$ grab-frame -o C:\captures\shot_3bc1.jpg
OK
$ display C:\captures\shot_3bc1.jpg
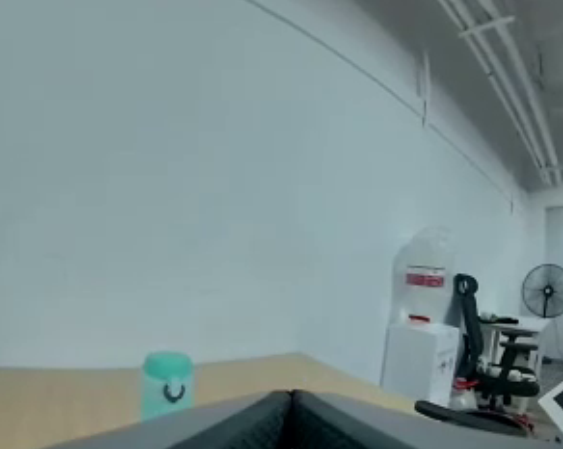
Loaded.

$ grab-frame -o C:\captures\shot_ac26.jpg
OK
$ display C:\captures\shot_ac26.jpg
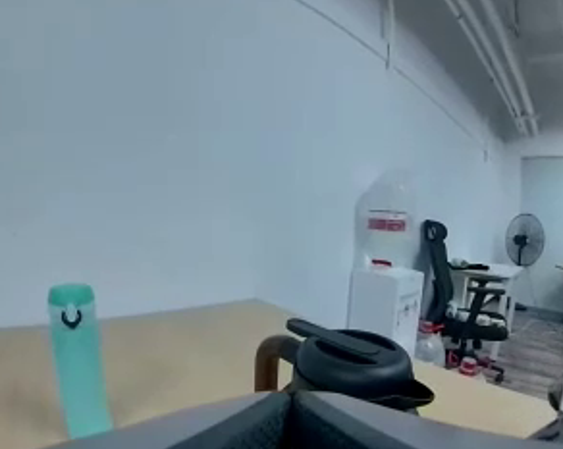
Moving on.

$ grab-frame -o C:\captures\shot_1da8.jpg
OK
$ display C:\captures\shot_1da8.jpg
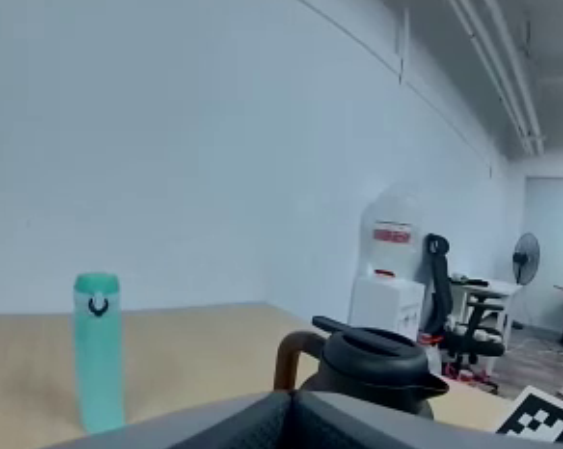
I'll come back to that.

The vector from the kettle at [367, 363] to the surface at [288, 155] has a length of 117 centimetres.
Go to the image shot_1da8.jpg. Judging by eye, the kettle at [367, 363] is 21 centimetres from the camera.
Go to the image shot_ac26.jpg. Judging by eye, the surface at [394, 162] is 191 centimetres from the camera.
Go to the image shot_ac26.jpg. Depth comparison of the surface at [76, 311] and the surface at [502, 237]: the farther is the surface at [502, 237].
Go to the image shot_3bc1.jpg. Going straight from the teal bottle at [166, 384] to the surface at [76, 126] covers 82 centimetres.
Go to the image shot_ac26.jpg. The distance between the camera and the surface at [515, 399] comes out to 43 centimetres.
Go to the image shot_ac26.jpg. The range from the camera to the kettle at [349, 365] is 20 centimetres.
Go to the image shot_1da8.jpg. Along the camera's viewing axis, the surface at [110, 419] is 34 centimetres out.
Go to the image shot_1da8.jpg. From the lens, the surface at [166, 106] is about 96 centimetres away.
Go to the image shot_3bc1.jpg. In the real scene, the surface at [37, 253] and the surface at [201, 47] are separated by 89 centimetres, point to point.
